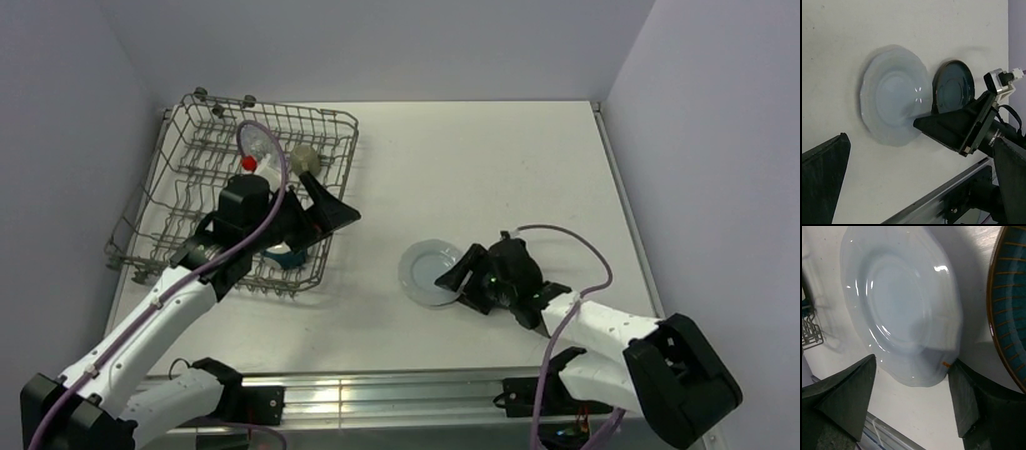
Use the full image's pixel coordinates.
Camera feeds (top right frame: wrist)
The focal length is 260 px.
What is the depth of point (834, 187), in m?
0.13
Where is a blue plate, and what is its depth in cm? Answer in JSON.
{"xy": [889, 98], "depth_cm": 40.2}
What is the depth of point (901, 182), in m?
0.44
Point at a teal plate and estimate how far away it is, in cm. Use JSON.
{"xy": [953, 85], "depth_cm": 52.7}
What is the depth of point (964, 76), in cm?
55.0
